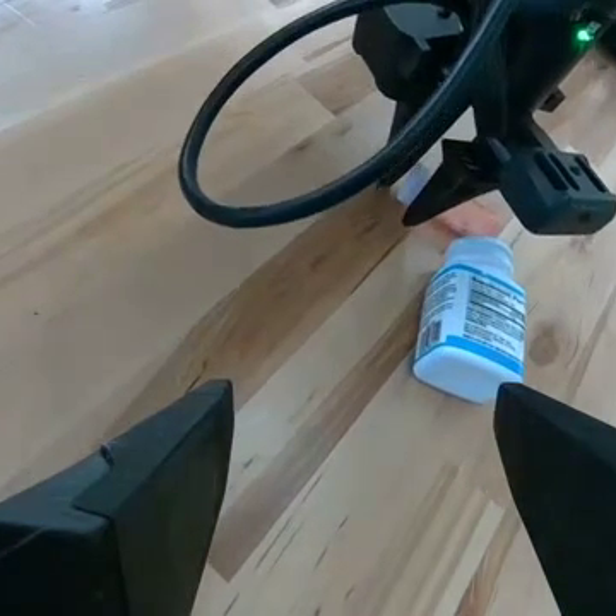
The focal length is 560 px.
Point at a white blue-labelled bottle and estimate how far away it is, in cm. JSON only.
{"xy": [474, 320], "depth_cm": 27.5}
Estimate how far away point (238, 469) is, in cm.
23.5
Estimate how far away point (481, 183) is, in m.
0.277
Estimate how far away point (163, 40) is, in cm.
33.5
